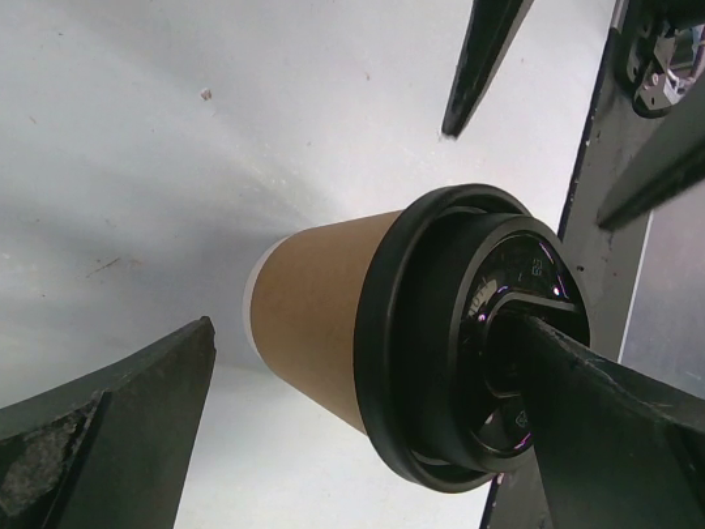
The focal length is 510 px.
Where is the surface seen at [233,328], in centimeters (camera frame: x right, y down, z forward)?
(-4.7, 2.5, 20.2)

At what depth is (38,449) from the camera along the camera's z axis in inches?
2.82

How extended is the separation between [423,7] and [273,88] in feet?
0.344

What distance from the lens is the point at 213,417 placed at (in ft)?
0.648

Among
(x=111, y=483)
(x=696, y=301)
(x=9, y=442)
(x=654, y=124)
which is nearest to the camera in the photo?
(x=9, y=442)

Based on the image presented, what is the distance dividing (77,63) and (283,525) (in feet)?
0.638

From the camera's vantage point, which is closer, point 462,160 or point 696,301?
point 462,160

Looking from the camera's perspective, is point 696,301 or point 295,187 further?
point 696,301

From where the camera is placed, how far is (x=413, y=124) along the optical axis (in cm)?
25.9

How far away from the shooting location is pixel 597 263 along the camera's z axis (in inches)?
15.01

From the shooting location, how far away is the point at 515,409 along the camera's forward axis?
0.150 meters

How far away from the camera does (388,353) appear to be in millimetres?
131

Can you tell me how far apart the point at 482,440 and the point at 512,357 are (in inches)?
0.99

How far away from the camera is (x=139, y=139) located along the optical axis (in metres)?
0.177

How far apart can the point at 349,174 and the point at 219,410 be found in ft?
0.381

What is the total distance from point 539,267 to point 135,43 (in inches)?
6.05

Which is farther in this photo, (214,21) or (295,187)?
(295,187)

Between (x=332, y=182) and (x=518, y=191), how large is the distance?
0.478ft

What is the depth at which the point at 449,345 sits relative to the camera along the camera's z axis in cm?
12.8

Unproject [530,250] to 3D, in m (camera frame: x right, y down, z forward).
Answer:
(0.055, -0.004, 0.155)

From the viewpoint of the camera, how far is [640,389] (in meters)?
0.090

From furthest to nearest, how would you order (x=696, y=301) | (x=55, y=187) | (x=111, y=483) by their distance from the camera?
(x=696, y=301)
(x=55, y=187)
(x=111, y=483)

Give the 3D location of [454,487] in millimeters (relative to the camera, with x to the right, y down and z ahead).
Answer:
(30, 66, 147)
